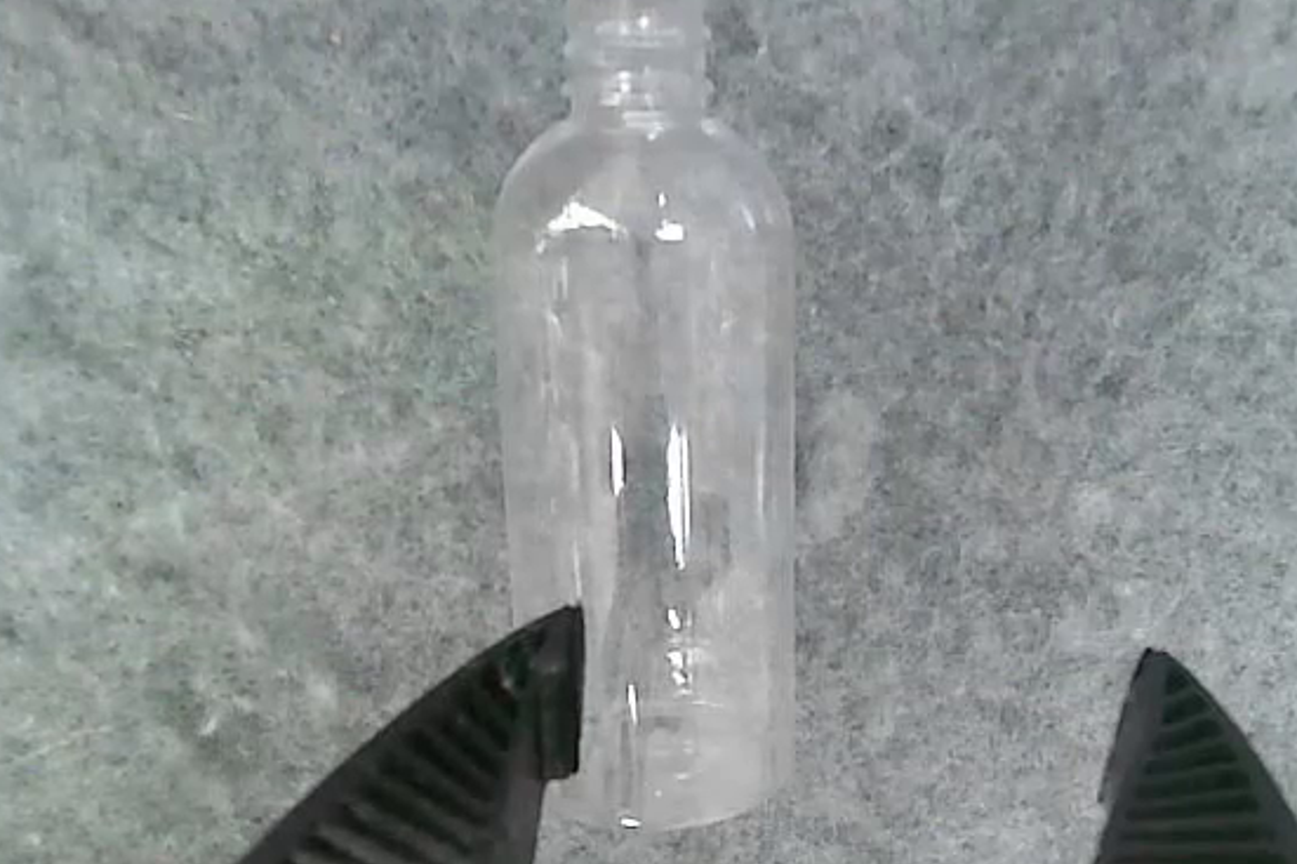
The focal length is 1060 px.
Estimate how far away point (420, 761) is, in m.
0.104
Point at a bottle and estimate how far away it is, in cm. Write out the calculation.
Location: (643, 224)
Edge pixels: (502, 407), (792, 407)
Size in pixels = 792 - 502 = 290 px
Physical size: about 4.8 cm
Depth = focal length * physical size / size in pixels = 1060 * 4.8 / 290 = 17.5 cm
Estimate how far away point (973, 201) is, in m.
0.177
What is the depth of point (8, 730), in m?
0.171
